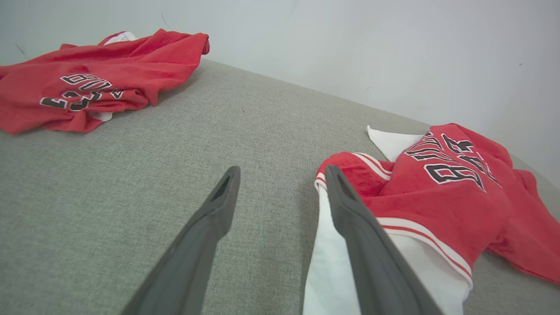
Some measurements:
Operator: Can you tell how far the spot at pixel (62, 279) is from the camera?
Robot: 11.5 cm
Operator: Which sits closer to the camera, the spot at pixel (325, 270) or the spot at pixel (193, 176), in this frame?
Robot: the spot at pixel (325, 270)
Operator: In this picture, how far from the camera is the spot at pixel (221, 20)?
Robot: 49.5 cm
Operator: Along the viewing direction, how far away is the spot at pixel (485, 272)?
Robot: 18.4 cm
Operator: How far from the camera would you say the spot at pixel (158, 162) is?
Robot: 17.8 cm
Operator: Next, the distance between the spot at pixel (485, 272) and the spot at pixel (221, 20).
Robot: 63.4 cm
Operator: How far back from the lens is the spot at pixel (146, 262)?
Robot: 13.1 cm
